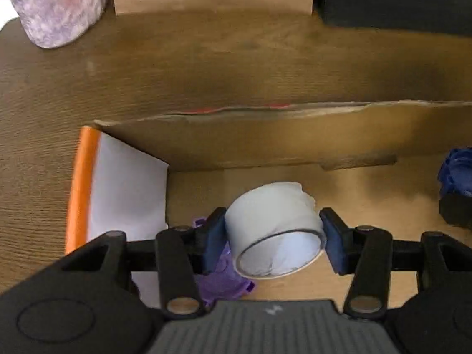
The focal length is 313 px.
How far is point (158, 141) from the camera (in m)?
0.173
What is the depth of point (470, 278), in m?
0.062
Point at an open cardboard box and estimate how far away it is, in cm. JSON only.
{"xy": [319, 127], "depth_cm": 17.7}
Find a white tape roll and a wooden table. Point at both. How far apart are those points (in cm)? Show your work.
White tape roll: at (273, 223), depth ≈ 12.2 cm
Wooden table: at (27, 93), depth ≈ 24.3 cm
Gap in the image plane ≈ 26.7 cm
Depth gap = 24.3 − 12.2 = 12.1 cm
Total distance = √(gap in the image plane² + depth gap²) = √(26.7² + 12.1²) = 29.3 cm
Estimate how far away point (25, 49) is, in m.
0.272
